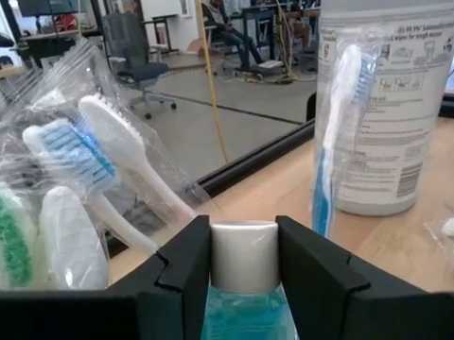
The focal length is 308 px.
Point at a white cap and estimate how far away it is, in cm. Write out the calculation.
Pixel: (241, 250)
Opposite edges: (244, 221), (246, 293)
Apparent size = √((246 − 244)² + (293 − 221)²) = 72 px
Actual size ≈ 2.2 cm
Depth = focal length × actual size / apparent size = 308 × 2.2 / 72 = 9.4 cm
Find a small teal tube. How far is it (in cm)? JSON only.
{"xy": [241, 312], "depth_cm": 10.3}
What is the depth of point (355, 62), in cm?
15.2
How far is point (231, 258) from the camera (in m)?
0.093
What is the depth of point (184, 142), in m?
2.767
